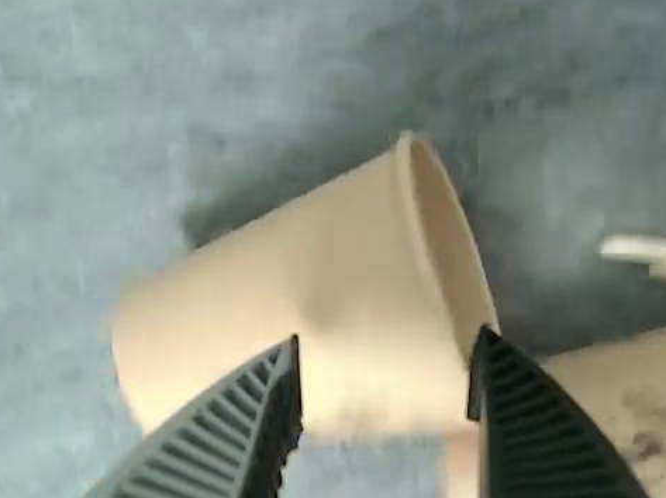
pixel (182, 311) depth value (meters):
0.16
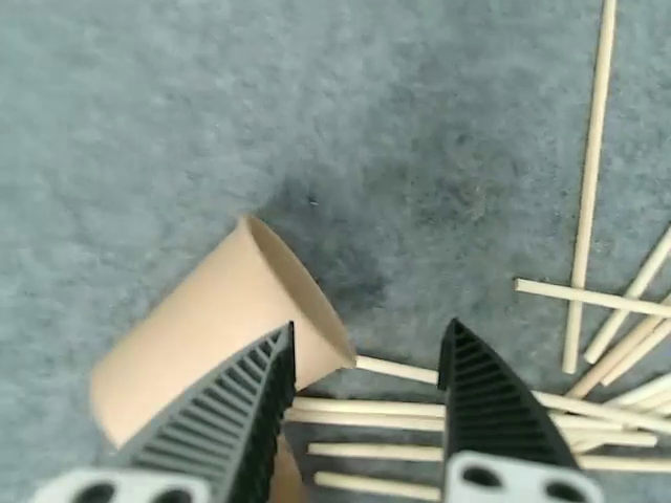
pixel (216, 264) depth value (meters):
0.16
